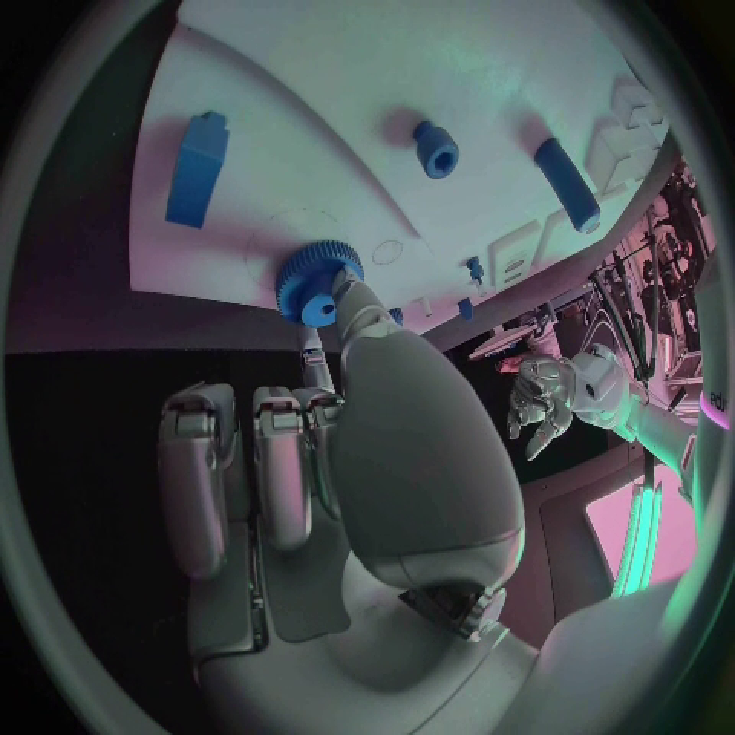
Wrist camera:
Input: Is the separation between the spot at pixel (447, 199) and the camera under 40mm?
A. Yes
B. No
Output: B. No
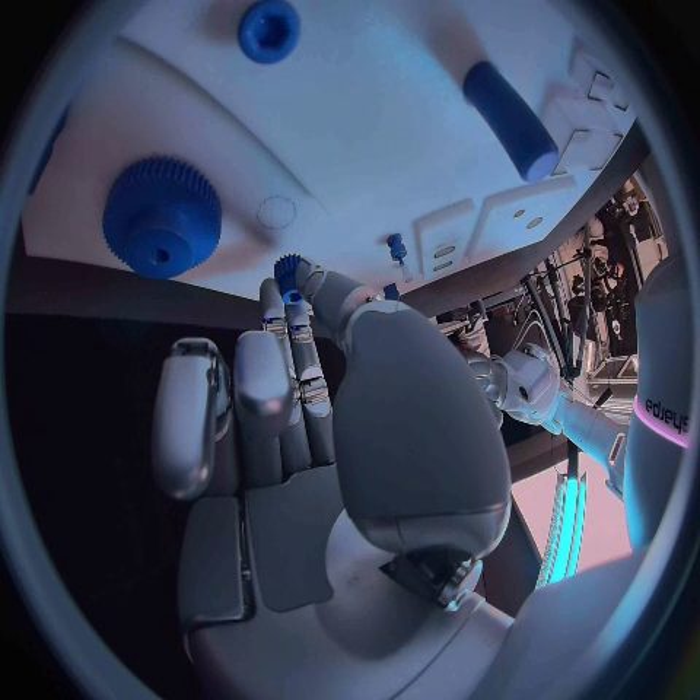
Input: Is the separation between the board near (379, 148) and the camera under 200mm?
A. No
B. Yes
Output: B. Yes
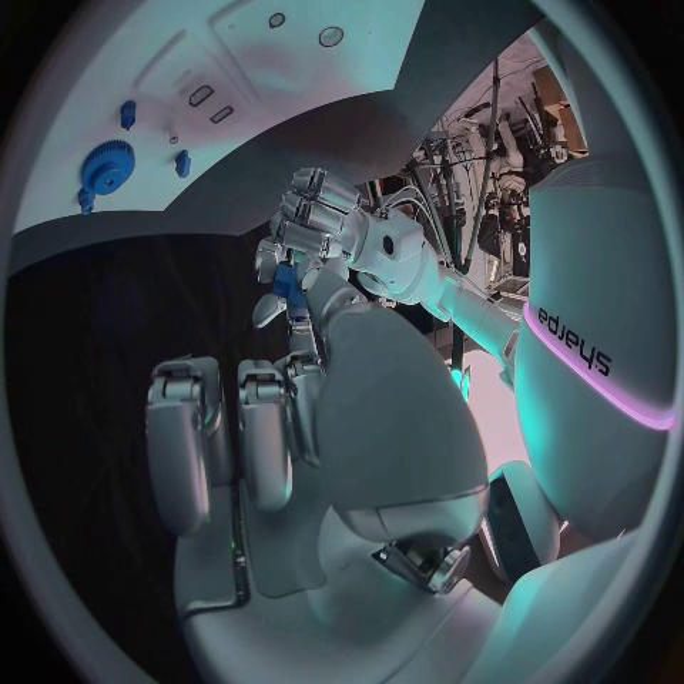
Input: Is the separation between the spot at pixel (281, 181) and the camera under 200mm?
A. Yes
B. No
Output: B. No
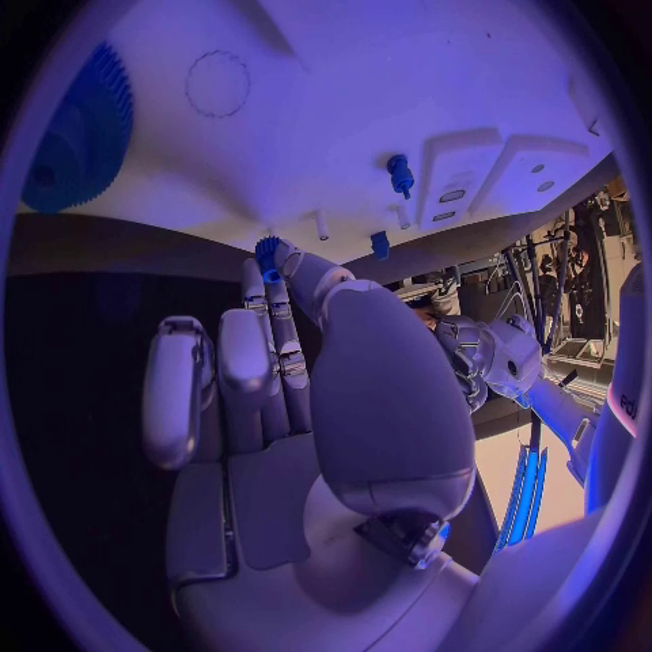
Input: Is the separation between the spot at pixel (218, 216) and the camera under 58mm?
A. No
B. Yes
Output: A. No
